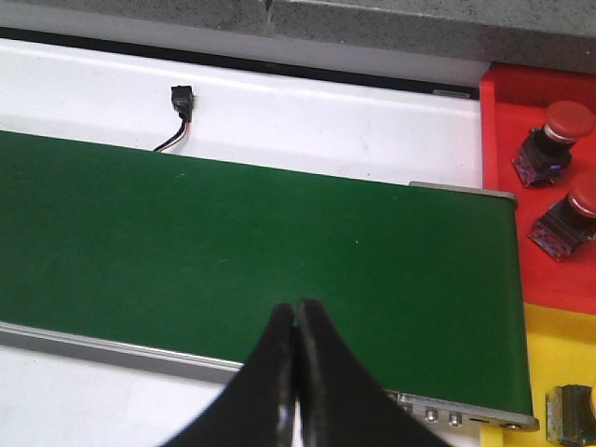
- Nearest to the fingers out of the red tray at (516, 93) and the red button at (570, 118)? Tell me briefly.
- The red button, it's closer.
- how much to nudge the hand left or right for the yellow tray at (562, 335)
I need it in meters. Roughly is fine. Tell me briefly.
- 0.19 meters to the right, roughly.
- How much reach is still needed along the approach axis to get level with the yellow tray at (562, 335)? I need it in meters. Roughly is fine. Tell me briefly.
- It's 0.19 meters.
